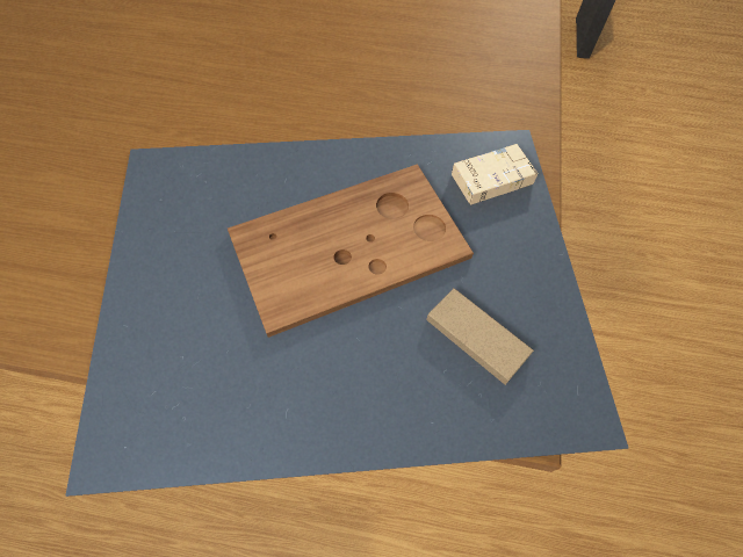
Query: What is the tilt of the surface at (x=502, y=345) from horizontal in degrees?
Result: 0°
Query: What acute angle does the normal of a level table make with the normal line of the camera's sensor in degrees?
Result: 29°
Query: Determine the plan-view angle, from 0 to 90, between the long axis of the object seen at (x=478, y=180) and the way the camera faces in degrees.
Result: 66°
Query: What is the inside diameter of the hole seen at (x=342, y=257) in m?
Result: 0.016 meters
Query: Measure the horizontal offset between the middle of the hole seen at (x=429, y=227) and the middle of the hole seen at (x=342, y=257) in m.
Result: 0.089 meters
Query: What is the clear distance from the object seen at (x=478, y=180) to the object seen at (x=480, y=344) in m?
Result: 0.103 meters
